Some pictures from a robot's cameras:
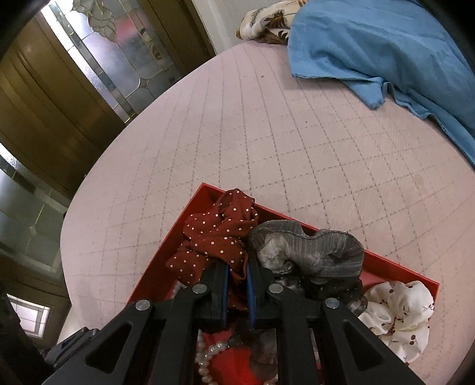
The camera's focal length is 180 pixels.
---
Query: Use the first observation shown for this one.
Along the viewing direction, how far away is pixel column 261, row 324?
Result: 5.9 cm.
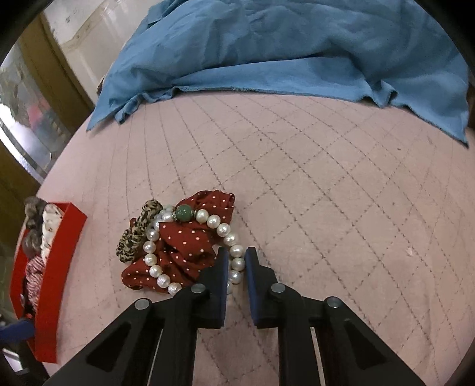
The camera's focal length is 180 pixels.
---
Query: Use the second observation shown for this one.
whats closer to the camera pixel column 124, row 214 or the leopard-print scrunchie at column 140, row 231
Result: The leopard-print scrunchie at column 140, row 231.
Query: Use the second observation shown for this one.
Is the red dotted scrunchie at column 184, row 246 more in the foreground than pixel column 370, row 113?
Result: Yes.
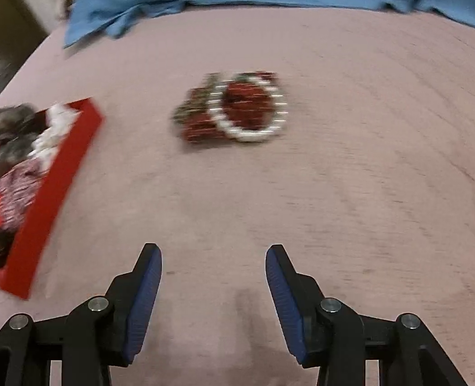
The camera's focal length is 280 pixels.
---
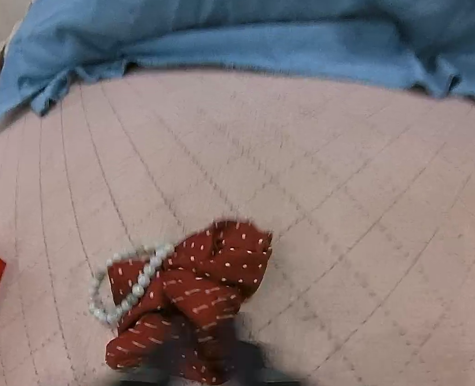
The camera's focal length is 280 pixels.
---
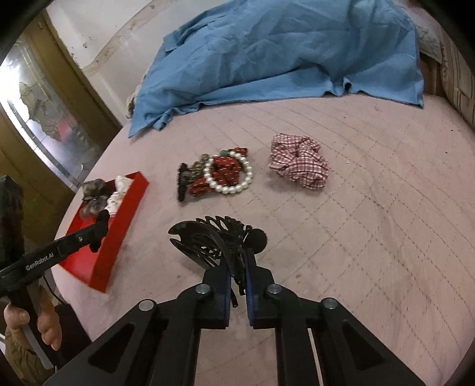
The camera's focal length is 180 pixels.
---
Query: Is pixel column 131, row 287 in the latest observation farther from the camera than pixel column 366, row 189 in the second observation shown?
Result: Yes.
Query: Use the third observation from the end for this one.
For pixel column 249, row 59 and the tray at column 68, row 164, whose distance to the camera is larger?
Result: Pixel column 249, row 59.
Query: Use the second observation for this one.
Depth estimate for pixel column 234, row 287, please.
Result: 11.4 cm.
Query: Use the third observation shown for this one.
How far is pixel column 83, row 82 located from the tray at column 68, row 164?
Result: 21.7 cm.
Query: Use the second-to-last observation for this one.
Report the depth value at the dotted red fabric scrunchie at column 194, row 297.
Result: 11.1 cm.
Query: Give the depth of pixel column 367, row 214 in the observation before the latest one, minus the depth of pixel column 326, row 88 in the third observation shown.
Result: -8.7 cm.
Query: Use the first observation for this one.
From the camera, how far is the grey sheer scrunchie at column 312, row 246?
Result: 9.2 cm.
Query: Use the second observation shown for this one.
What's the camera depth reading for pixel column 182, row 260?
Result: 10.5 cm.
